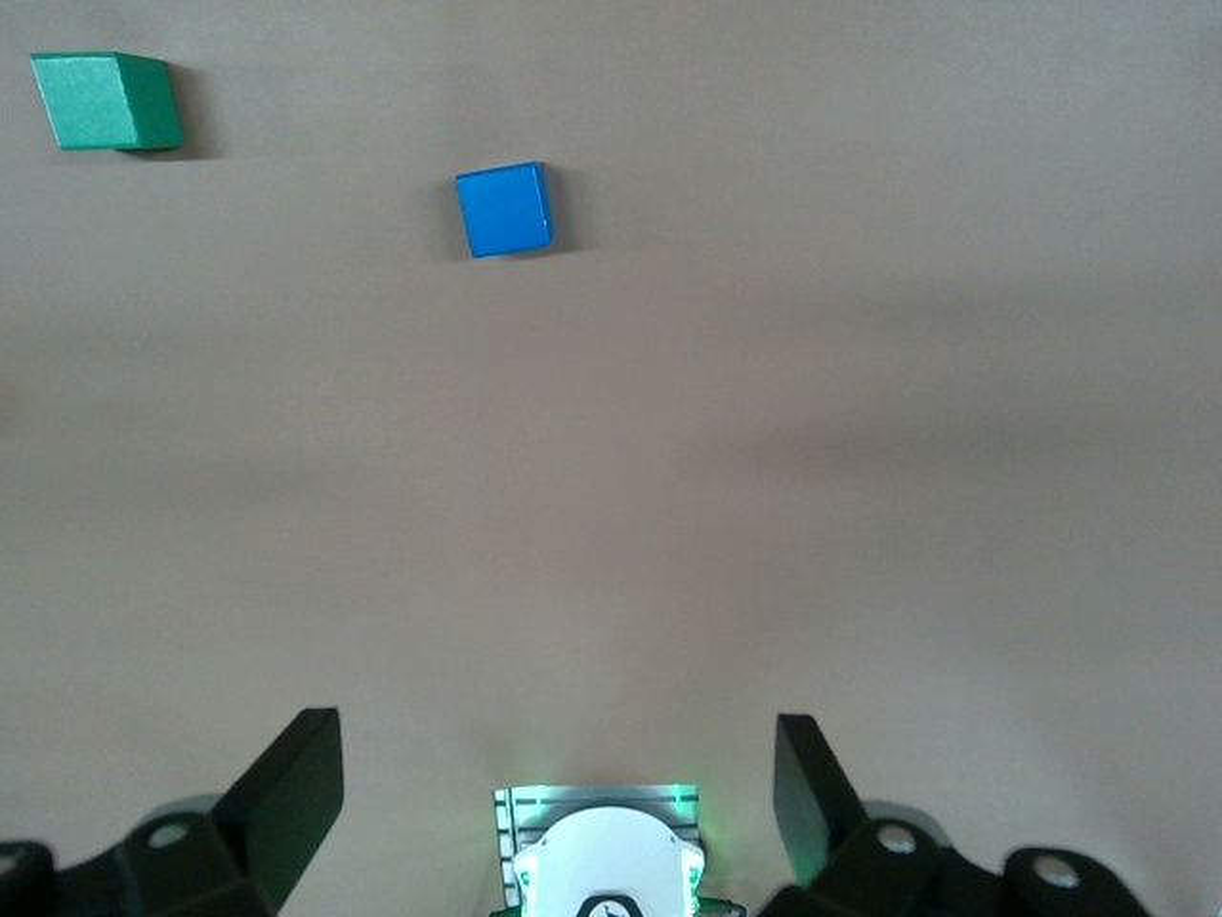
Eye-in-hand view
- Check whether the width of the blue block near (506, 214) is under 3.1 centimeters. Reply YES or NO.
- NO
